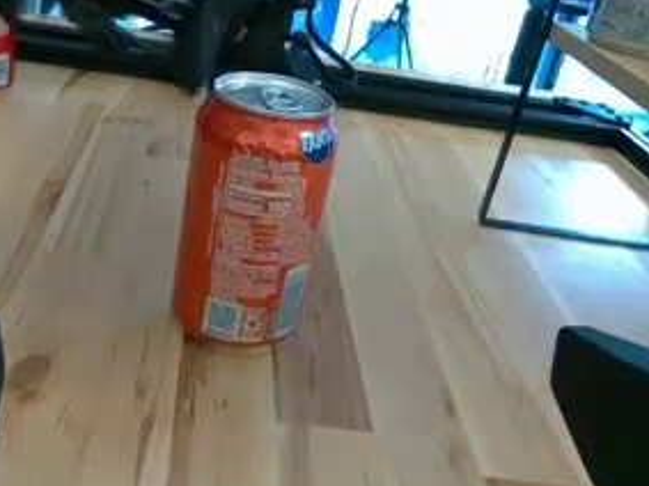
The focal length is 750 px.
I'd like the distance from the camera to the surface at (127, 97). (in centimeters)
Approximately 64.9 cm

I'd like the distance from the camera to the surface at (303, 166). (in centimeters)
Approximately 31.5 cm

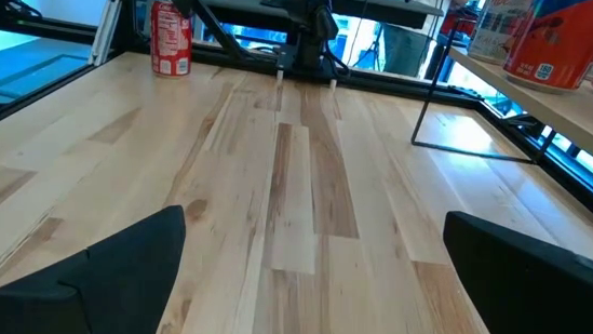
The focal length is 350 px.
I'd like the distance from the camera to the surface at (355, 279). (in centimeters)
Approximately 28.7 cm

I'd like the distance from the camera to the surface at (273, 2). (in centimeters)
Approximately 107.0 cm

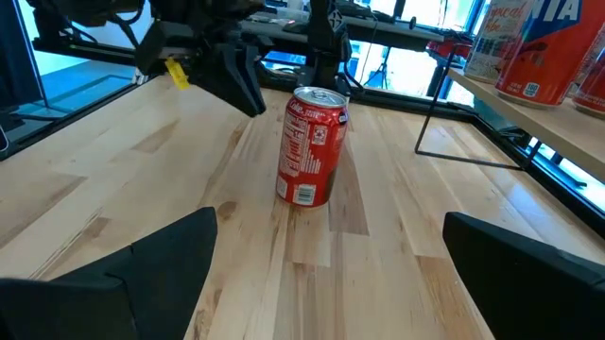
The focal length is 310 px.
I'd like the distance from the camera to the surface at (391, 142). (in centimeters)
Approximately 55.9 cm

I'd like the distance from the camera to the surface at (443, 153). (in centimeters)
Approximately 55.3 cm

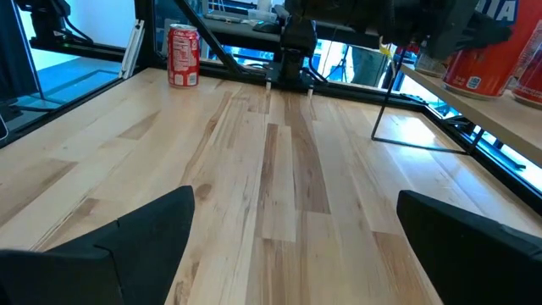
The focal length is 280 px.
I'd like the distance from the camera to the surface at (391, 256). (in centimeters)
Approximately 28.7 cm

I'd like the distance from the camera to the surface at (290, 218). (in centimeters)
Approximately 31.2 cm

